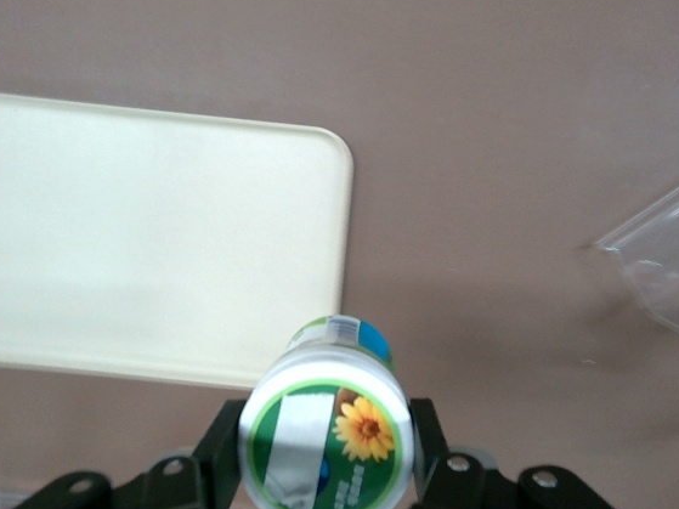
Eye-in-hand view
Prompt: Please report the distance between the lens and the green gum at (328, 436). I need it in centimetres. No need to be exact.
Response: 14 cm

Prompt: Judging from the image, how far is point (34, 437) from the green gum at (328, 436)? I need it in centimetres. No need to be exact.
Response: 53 cm

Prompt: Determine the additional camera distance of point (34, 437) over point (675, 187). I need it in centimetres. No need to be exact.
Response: 7 cm

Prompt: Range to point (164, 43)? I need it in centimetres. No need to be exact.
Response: 45 cm

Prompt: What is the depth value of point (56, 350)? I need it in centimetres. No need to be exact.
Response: 50 cm

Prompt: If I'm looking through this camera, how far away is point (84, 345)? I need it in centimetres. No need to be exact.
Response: 50 cm

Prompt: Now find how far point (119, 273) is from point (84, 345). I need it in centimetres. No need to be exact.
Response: 9 cm

